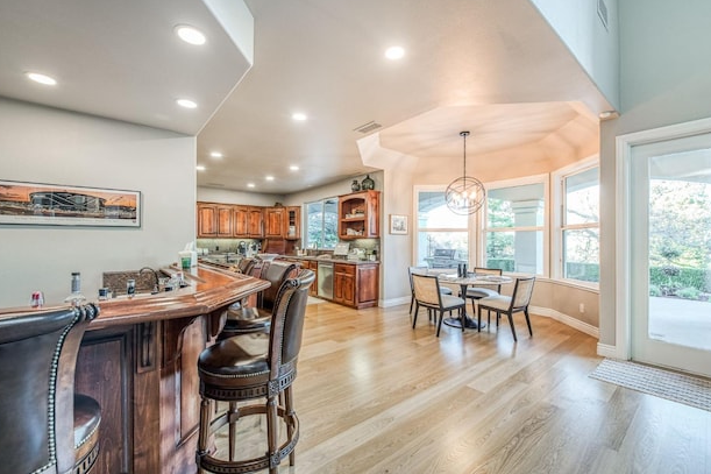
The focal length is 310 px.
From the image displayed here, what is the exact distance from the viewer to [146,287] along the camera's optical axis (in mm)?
2880

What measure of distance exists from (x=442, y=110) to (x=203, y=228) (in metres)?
6.57

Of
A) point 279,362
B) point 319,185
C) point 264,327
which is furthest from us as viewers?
point 319,185

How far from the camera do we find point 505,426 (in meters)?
2.21

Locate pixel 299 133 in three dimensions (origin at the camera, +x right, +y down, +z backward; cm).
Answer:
(-73, -135, -407)

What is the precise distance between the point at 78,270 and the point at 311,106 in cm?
266

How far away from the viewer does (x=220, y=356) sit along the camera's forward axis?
1529 mm

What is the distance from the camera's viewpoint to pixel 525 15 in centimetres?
191

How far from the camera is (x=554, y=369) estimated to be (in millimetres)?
3170

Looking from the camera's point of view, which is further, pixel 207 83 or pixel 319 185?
pixel 319 185

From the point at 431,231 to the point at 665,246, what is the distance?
3.65 metres

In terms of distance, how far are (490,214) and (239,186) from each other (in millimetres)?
6061

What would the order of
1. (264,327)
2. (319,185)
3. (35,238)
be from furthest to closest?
(319,185)
(35,238)
(264,327)

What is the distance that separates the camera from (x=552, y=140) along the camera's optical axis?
4.88 m

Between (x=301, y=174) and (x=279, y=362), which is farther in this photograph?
(x=301, y=174)

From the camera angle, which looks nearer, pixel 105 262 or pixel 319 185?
pixel 105 262

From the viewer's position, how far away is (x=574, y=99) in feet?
10.1

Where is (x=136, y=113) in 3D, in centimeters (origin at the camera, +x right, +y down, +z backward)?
(-195, -110, -279)

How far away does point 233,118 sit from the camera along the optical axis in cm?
357

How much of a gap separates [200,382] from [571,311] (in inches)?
202

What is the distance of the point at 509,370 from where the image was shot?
3140 millimetres

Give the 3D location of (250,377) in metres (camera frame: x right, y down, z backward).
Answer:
(-0.49, 0.65, -1.45)

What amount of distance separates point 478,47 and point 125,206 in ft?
11.0
